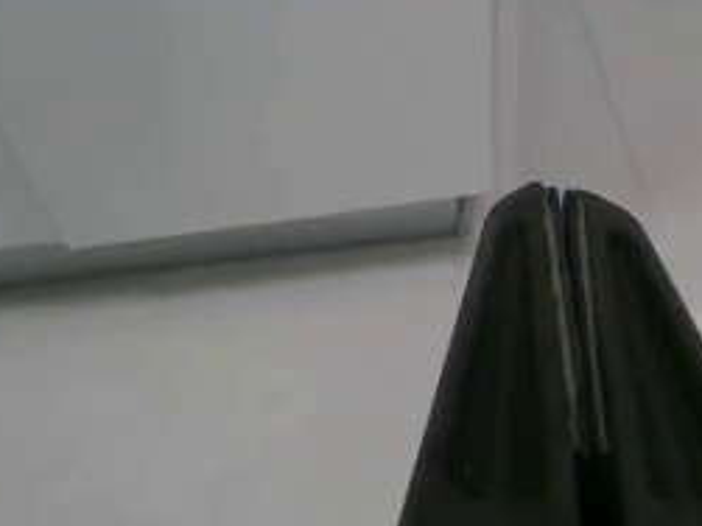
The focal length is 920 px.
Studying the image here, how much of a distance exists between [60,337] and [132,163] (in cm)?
22.1

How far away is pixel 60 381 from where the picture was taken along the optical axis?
0.878 metres

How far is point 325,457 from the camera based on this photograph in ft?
2.611

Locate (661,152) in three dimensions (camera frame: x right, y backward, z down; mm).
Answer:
(346, -981, -123)

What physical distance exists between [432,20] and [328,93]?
10.4 centimetres

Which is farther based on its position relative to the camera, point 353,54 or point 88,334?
point 88,334

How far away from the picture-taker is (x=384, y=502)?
76.2 centimetres

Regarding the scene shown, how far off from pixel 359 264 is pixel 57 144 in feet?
0.996

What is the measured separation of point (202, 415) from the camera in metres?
0.837

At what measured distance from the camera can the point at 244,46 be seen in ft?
2.267

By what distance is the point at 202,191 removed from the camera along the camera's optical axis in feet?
2.646

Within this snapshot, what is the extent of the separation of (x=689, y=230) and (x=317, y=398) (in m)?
0.414

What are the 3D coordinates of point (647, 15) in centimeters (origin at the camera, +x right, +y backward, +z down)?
(38.2, -113.5, -32.0)

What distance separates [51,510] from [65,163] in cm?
28.4

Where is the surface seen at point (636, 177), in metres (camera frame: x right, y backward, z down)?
(0.310, -0.960, -0.092)

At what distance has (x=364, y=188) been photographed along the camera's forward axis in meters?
0.809

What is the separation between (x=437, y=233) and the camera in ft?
3.067

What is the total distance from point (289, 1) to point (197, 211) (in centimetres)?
23.3

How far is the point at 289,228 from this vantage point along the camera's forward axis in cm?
92.5
